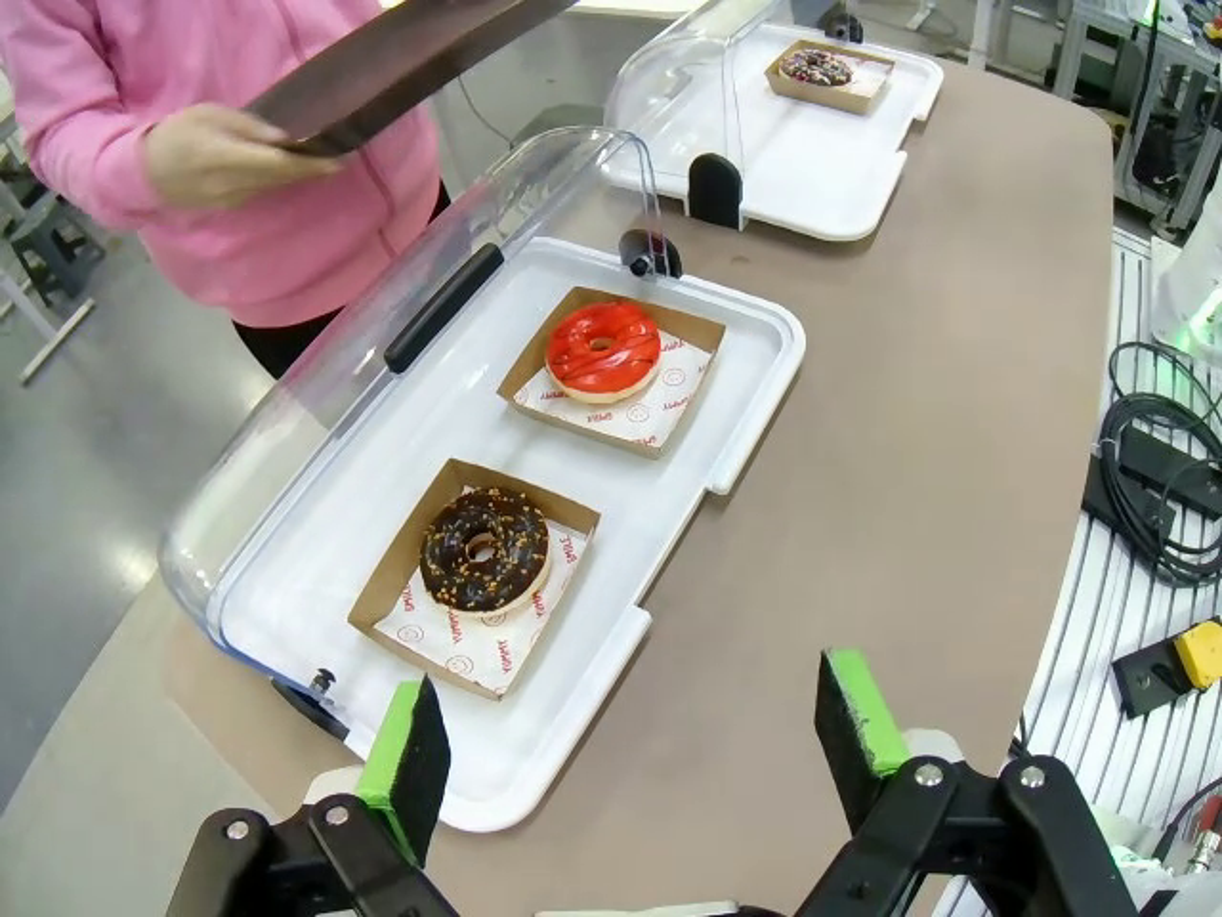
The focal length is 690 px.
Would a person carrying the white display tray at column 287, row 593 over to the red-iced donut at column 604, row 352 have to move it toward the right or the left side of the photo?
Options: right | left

right

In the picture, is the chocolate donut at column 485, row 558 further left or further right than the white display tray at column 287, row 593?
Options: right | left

right

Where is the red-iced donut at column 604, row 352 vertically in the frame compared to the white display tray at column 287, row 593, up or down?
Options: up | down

up

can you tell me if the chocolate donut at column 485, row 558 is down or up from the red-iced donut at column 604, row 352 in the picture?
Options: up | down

down

